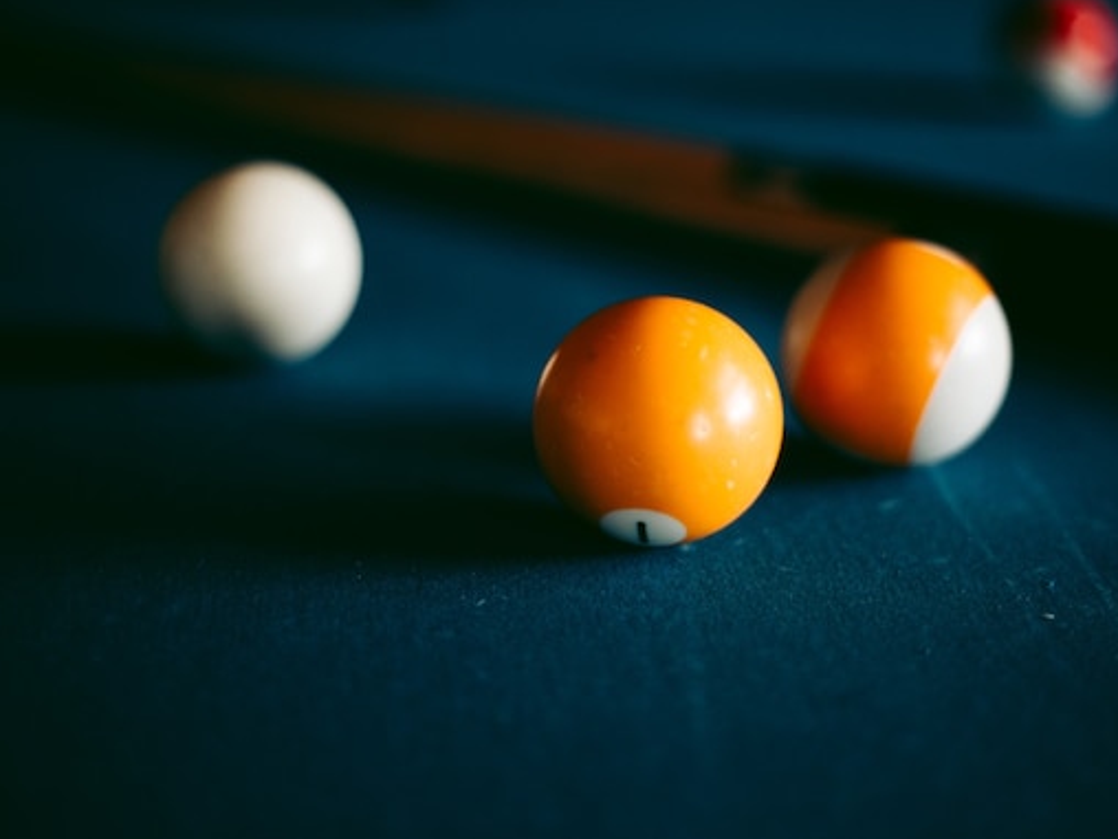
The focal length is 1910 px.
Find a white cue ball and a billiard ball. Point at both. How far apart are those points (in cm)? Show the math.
White cue ball: at (262, 263), depth ≈ 51.6 cm
Billiard ball: at (659, 421), depth ≈ 43.6 cm
Difference across the image ≈ 11.5 cm
Depth difference = 51.6 - 43.6 = 8.0 cm
Total distance = √(difference across the image² + depth difference²) = √(11.5² + 8.0²) = 14.0 cm
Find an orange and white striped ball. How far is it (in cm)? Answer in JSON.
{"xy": [896, 353], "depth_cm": 46.7}
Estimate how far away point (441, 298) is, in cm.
58.5
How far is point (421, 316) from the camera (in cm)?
57.6
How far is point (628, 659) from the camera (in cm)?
41.5
